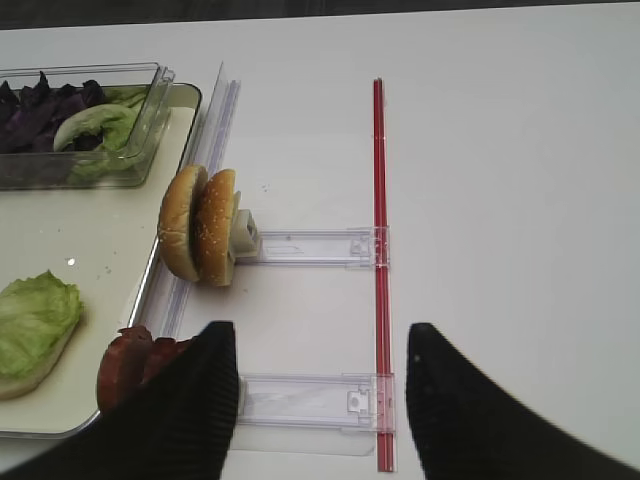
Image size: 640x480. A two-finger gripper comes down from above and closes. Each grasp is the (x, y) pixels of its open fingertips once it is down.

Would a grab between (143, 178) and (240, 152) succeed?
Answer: No

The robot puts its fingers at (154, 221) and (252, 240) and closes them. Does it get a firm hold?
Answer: Yes

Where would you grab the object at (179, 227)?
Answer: [[150, 234], [253, 216]]

